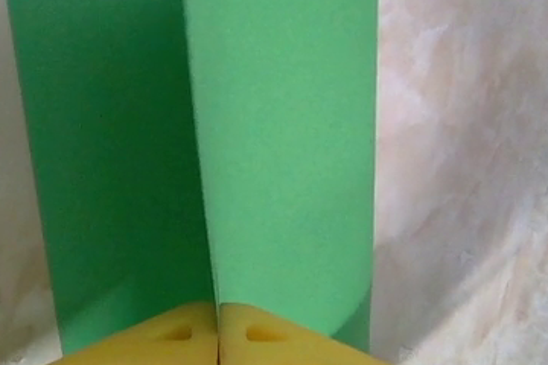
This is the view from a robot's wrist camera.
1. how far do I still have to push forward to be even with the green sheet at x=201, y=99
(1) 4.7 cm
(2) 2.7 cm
2
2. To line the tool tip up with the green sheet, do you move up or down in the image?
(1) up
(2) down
1
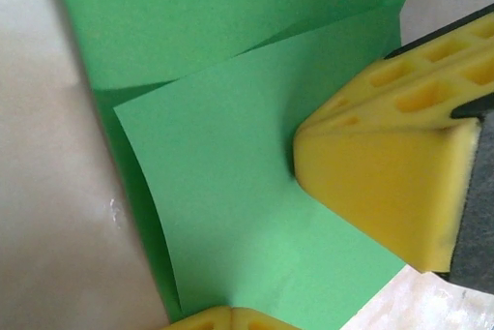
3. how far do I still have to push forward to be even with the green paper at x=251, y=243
0.9 cm
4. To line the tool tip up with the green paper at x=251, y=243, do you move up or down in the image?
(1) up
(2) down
1
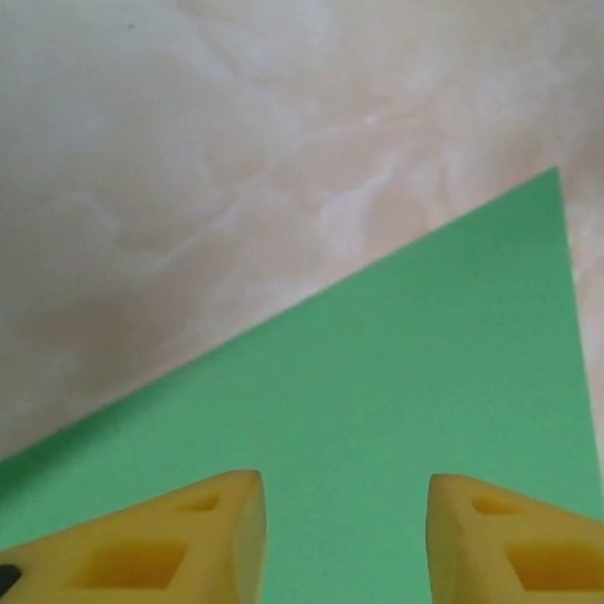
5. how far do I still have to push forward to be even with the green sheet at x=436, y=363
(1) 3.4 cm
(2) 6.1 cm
2
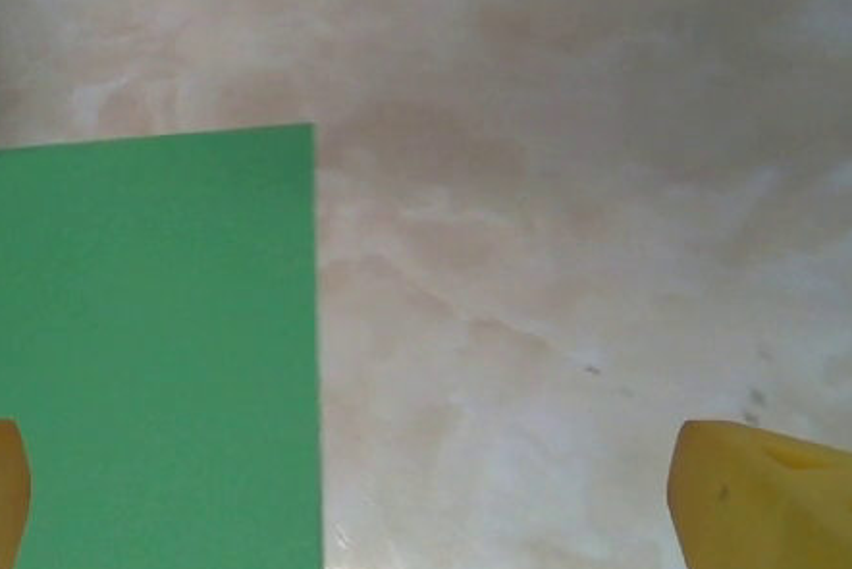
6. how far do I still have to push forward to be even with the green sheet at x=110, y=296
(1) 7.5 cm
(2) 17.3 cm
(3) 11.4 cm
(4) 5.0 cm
3
